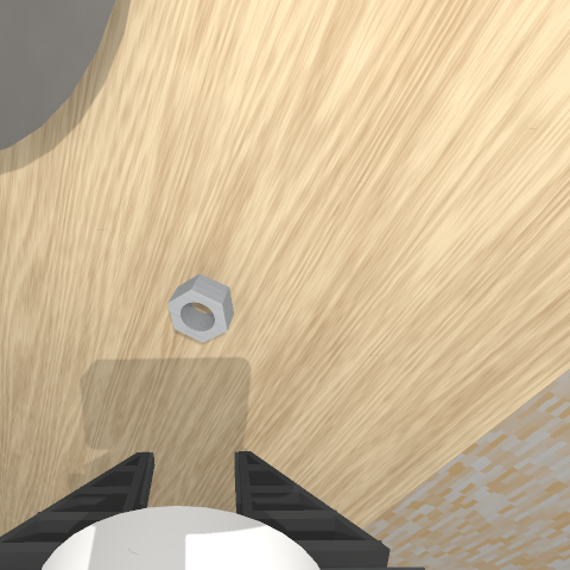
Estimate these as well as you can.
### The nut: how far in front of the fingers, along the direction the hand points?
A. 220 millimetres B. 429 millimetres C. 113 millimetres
C. 113 millimetres

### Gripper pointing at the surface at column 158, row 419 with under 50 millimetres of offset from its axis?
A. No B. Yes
A. No

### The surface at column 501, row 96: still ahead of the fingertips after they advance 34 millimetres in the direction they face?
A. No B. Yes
B. Yes

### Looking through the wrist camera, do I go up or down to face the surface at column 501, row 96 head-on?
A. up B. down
A. up

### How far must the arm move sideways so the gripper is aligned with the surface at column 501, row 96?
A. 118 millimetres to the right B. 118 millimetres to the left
A. 118 millimetres to the right

